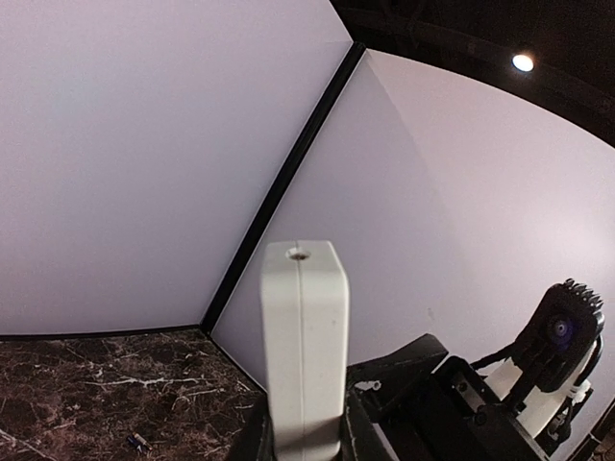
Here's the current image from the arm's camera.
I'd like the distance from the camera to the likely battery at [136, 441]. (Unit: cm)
~43 cm
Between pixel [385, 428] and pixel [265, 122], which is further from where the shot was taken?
pixel [265, 122]
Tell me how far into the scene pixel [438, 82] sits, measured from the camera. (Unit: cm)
~72 cm
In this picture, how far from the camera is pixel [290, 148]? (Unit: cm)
~88 cm
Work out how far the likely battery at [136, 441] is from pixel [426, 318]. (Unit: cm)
~63 cm
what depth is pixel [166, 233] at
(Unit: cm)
~69 cm
